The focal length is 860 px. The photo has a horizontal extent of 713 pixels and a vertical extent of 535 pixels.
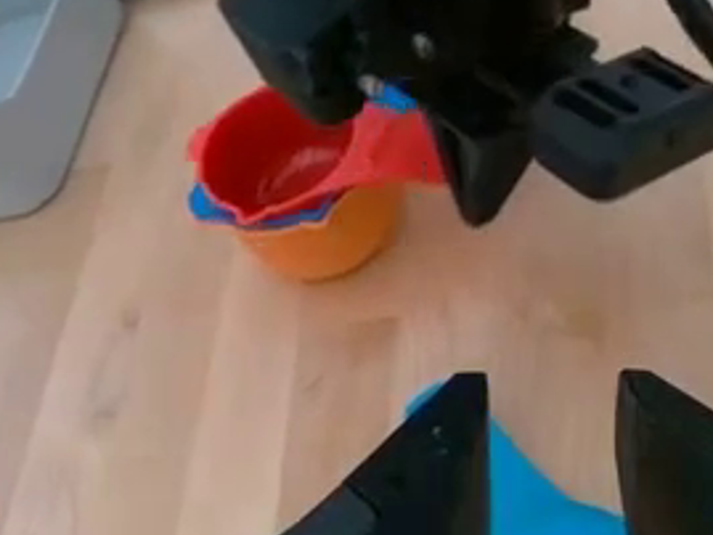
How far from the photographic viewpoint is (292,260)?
0.398 meters

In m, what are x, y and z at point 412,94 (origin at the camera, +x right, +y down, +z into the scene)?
(0.019, -0.058, 0.286)

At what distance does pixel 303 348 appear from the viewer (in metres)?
0.400

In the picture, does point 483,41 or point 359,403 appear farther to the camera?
point 359,403

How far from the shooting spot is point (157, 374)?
1.408 feet

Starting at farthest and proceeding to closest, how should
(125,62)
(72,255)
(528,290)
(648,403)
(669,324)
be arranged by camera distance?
(125,62)
(72,255)
(528,290)
(669,324)
(648,403)

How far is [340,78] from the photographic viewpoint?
24.3cm

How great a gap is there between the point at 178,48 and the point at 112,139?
7.3 centimetres

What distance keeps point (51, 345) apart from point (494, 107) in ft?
0.956

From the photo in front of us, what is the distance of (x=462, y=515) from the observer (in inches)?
2.81

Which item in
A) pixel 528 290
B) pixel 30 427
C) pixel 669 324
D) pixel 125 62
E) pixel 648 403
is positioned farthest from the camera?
pixel 125 62

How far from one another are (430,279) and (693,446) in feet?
1.034

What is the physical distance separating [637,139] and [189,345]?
0.268 m

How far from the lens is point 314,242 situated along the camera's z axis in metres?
0.387

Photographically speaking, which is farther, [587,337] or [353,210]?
[353,210]

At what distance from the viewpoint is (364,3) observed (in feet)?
0.766

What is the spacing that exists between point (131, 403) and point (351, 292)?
11.8 centimetres

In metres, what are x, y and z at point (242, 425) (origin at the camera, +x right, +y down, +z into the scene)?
(-0.049, 0.070, 0.393)

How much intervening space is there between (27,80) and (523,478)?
0.356 metres

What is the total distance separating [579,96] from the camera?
9.32 inches

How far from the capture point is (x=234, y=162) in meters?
0.411

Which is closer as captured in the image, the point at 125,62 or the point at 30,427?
the point at 30,427

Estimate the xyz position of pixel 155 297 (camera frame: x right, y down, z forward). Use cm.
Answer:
(-10.0, 1.5, 45.6)
